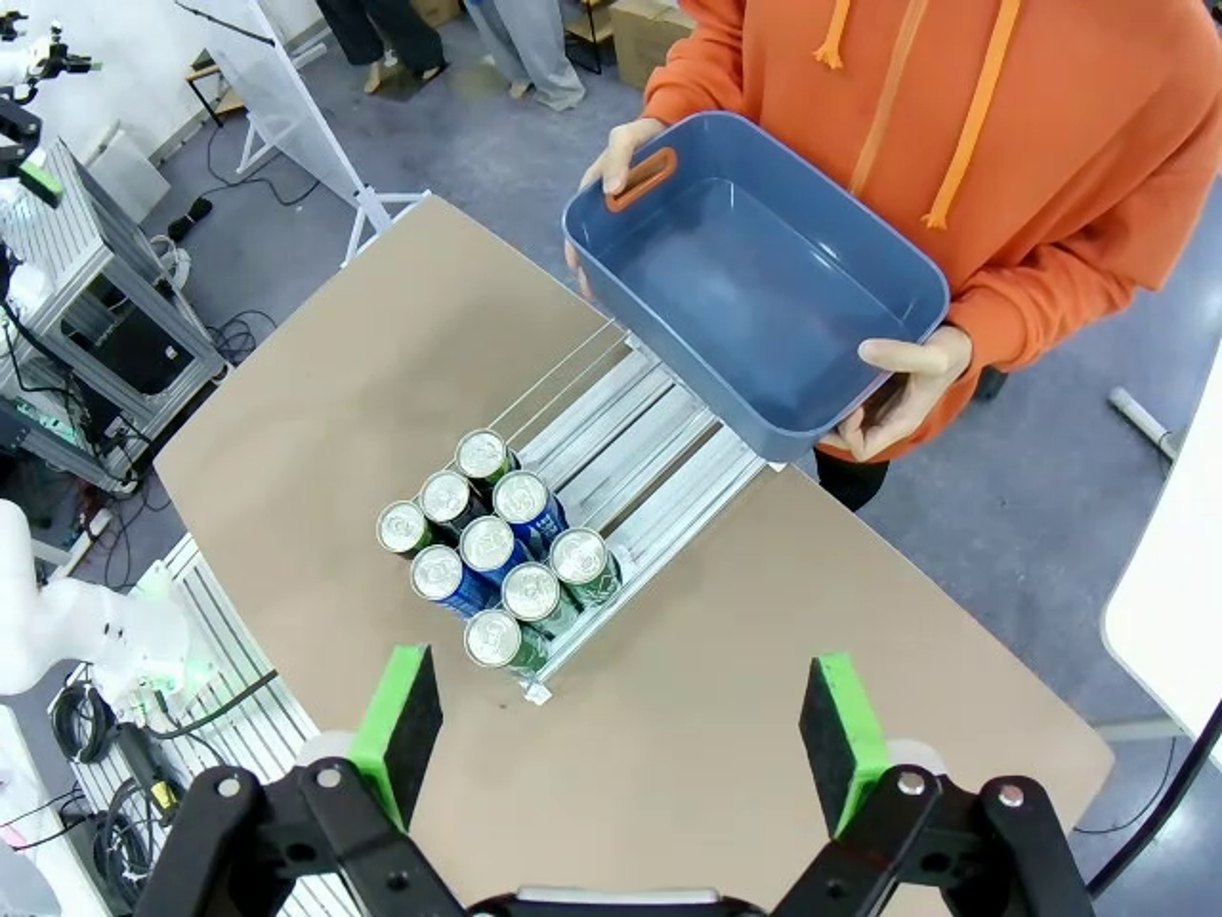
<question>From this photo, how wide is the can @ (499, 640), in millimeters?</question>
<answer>44 mm</answer>
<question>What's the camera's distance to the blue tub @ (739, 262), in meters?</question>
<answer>0.606 m</answer>
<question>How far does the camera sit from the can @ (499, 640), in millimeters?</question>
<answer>578 mm</answer>
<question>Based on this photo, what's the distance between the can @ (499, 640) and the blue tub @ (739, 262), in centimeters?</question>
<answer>40.3 cm</answer>
